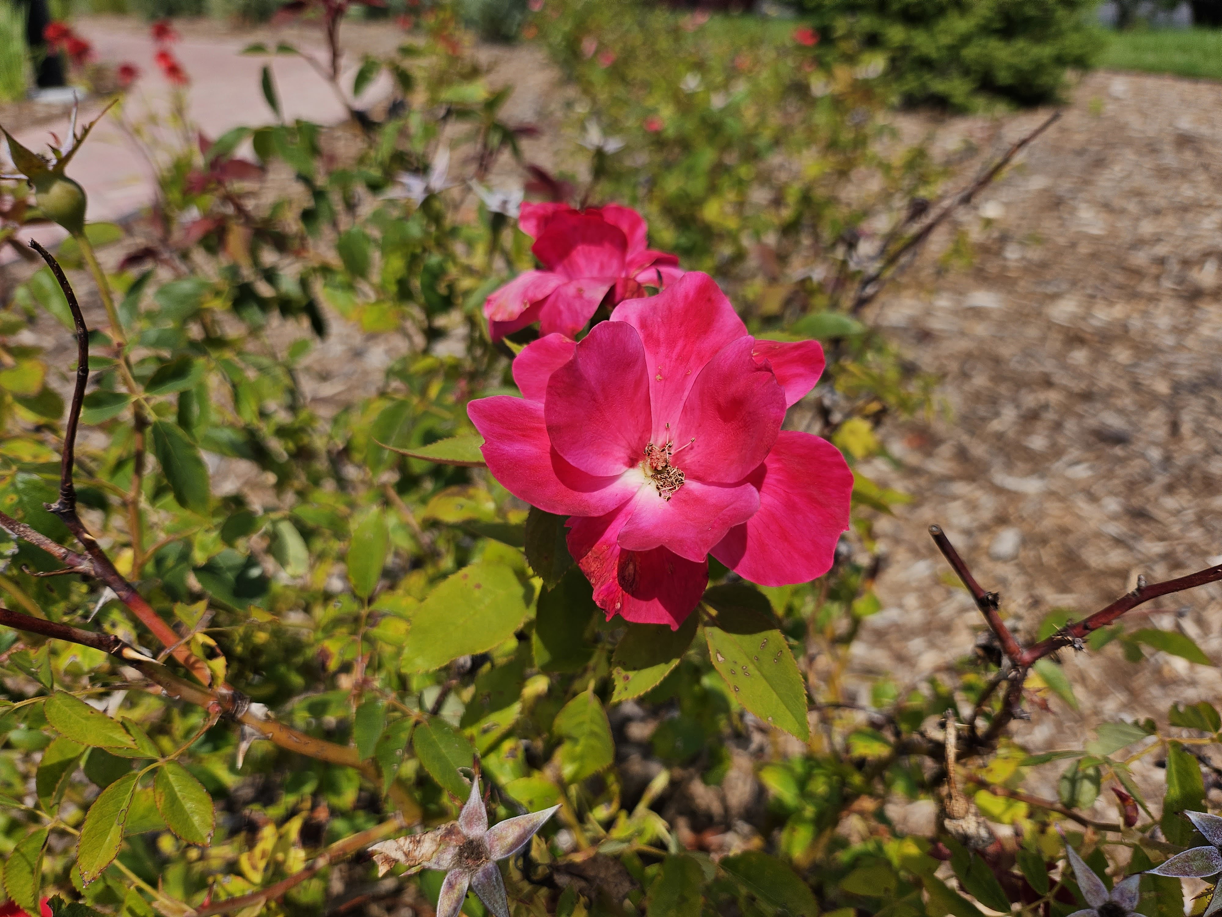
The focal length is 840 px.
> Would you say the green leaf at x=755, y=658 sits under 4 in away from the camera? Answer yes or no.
no
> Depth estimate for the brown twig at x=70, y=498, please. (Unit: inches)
6.6
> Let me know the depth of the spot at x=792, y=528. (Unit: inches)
6.7
